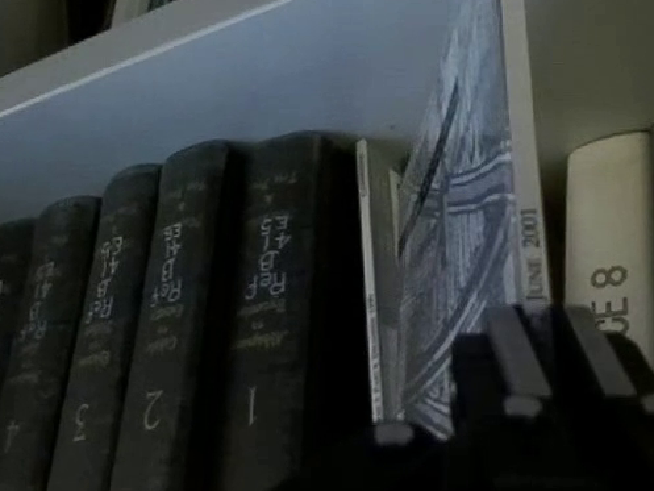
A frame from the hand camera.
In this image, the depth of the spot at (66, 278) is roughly 18.2 in.
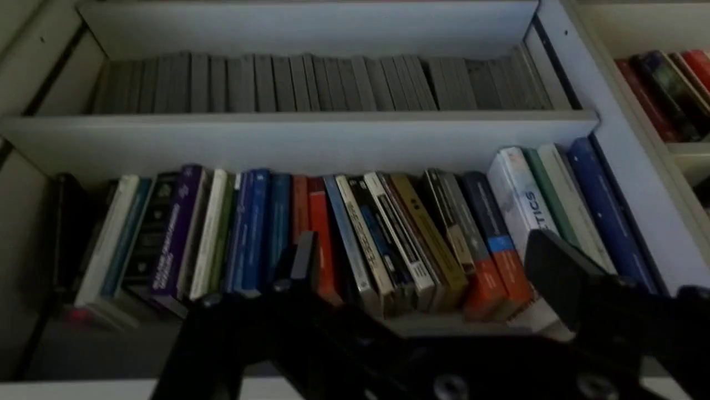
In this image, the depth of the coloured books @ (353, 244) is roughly 24.8 in.
